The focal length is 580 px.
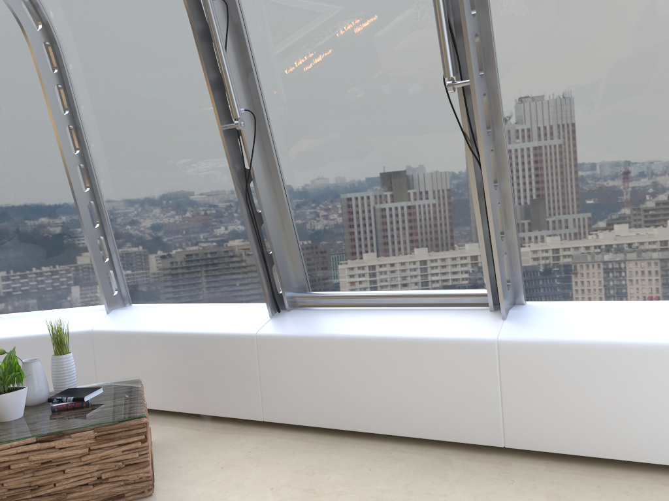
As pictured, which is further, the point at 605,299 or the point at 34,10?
the point at 34,10

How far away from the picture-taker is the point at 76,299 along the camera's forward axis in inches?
195

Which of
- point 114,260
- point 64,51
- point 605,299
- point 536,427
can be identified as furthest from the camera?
point 114,260

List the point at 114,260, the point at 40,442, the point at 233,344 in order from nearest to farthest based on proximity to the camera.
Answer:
the point at 40,442 → the point at 233,344 → the point at 114,260

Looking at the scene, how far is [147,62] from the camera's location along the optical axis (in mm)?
3974

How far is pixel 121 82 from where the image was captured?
4130 mm

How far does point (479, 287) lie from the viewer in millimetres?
3540

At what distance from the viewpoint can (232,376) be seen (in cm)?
386

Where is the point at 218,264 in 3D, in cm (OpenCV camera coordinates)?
(-88, 11, 438)

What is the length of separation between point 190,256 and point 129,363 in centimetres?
92

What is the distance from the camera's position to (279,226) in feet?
12.7

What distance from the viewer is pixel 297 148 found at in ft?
12.2

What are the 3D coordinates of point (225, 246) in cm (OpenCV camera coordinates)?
(-81, -3, 428)

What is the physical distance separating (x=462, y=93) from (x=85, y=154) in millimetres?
3033

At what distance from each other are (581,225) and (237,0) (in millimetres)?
2391

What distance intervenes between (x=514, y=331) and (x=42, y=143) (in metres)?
3.74

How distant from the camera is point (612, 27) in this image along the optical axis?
9.04ft

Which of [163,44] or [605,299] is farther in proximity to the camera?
[163,44]

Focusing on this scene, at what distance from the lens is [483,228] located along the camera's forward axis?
3.18m

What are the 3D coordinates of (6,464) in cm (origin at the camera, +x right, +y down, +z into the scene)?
(-153, 100, 270)

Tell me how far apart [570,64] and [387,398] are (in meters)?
2.04

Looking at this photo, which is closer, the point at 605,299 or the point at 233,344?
the point at 605,299

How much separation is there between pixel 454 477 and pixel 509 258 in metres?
1.25
